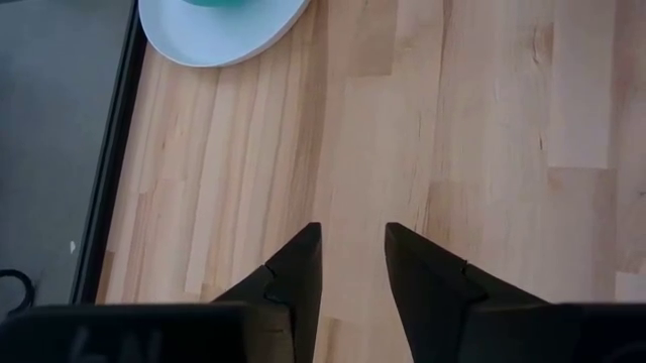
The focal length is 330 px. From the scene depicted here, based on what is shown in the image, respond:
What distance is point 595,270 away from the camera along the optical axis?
0.252 metres

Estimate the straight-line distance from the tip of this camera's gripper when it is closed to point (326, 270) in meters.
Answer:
0.221

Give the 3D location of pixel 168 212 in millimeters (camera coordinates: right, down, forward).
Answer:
(-190, 33, 394)

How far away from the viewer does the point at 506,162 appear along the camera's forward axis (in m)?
0.283

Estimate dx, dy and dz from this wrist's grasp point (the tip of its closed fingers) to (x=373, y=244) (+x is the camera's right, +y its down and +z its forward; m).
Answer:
(0.036, 0.037, 0.200)

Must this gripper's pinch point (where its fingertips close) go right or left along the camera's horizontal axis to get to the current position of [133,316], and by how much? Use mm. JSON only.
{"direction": "left", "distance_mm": 31}

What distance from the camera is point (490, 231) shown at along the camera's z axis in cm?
27.9

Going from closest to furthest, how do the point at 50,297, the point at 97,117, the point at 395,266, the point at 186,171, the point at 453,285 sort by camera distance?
the point at 453,285 → the point at 395,266 → the point at 186,171 → the point at 97,117 → the point at 50,297

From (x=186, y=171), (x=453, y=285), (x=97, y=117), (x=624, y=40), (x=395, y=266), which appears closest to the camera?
(x=453, y=285)

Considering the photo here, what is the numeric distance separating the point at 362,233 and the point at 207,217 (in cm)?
18.2

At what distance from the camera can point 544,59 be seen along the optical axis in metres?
0.285

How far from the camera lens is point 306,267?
0.074m

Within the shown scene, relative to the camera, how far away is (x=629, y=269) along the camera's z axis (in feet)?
0.805

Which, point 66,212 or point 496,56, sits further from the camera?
point 66,212

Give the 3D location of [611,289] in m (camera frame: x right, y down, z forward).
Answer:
(0.218, 0.080, 0.247)

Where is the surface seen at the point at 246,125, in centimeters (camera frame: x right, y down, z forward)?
(-9.0, -6.8, 37.5)

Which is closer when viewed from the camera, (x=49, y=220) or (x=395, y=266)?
(x=395, y=266)

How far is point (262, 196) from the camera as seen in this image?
0.355 metres

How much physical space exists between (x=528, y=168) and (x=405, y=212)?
0.110 m

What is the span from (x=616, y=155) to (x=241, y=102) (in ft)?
1.183

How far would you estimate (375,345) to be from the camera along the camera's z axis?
29.5 centimetres

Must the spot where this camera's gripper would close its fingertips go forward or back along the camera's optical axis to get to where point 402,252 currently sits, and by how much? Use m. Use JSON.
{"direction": "back", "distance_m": 0.022}

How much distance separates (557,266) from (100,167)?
51.2 cm

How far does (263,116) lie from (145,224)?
0.201 m

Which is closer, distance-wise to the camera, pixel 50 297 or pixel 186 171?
pixel 186 171

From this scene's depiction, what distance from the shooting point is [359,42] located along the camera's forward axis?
34.5 centimetres
